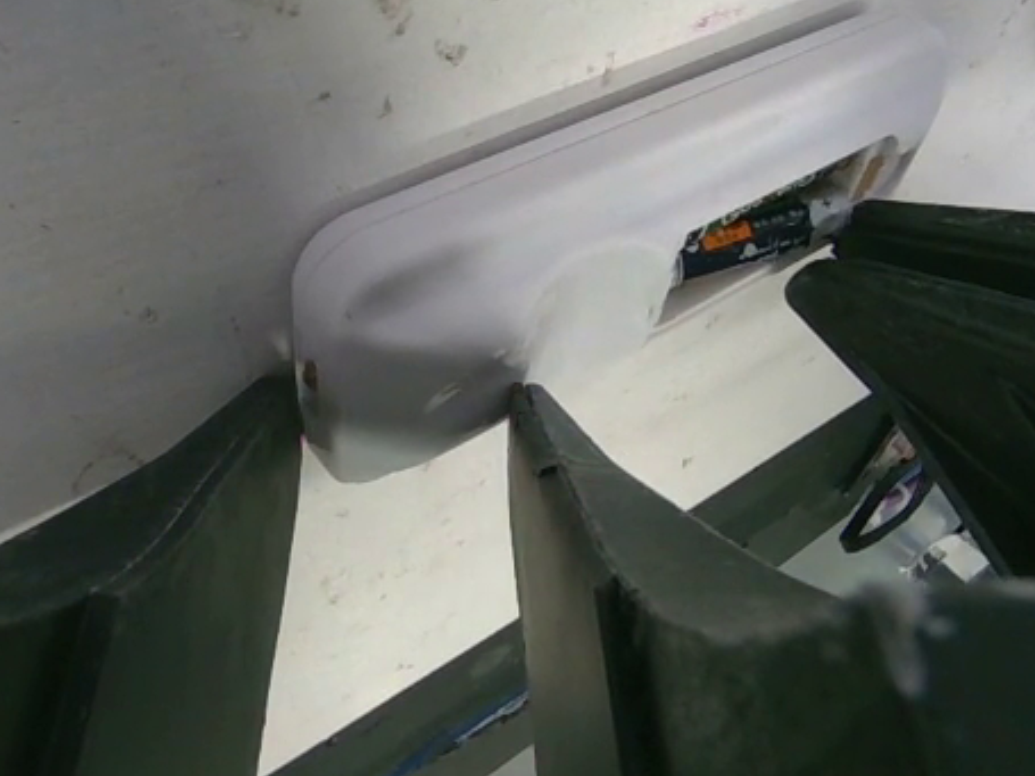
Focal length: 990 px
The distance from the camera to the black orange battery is seven inches.
